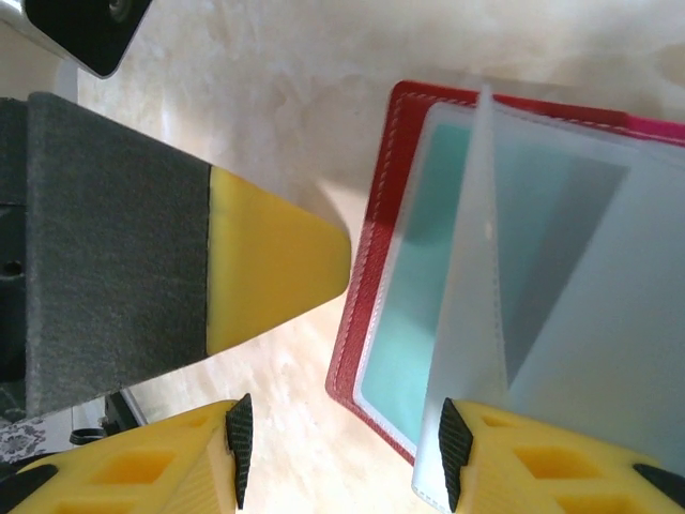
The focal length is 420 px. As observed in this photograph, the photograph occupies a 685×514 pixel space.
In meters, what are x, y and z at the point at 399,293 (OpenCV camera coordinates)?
(0.017, 0.010, 0.128)

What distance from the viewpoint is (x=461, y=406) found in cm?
8.4

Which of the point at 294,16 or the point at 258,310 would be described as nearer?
the point at 258,310

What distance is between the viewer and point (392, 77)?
12.5cm

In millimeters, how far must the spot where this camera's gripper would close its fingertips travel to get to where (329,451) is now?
81

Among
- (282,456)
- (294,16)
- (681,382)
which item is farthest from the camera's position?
(282,456)

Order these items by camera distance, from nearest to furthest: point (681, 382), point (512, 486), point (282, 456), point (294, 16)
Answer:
point (512, 486) → point (681, 382) → point (294, 16) → point (282, 456)

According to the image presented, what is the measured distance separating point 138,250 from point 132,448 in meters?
0.034

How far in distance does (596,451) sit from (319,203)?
114mm

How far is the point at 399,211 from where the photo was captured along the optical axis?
0.411ft

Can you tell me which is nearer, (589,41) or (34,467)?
(34,467)

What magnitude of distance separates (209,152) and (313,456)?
0.509 ft

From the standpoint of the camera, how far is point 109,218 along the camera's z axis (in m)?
0.075

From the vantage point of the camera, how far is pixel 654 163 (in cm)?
7.8

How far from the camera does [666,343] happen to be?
79mm

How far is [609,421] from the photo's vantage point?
87 millimetres

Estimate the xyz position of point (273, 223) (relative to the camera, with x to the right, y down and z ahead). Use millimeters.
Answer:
(-14, -8, 86)

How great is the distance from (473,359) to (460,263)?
2.4 cm

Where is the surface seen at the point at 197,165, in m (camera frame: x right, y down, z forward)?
(-0.027, -0.018, 0.077)

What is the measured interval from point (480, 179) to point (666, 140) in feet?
0.120

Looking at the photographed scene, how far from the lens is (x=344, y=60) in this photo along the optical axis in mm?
139

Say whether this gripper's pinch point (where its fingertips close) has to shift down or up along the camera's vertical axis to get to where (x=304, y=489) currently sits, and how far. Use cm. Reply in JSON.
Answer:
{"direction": "down", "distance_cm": 6.3}

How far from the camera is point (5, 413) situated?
80 millimetres

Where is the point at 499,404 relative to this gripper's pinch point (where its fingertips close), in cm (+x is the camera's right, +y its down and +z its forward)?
(3.7, -0.1, 0.8)

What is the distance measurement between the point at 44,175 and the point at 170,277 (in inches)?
1.08

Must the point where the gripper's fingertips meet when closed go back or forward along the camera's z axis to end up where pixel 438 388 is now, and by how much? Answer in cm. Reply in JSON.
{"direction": "forward", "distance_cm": 1.8}

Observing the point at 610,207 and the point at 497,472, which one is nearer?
the point at 497,472
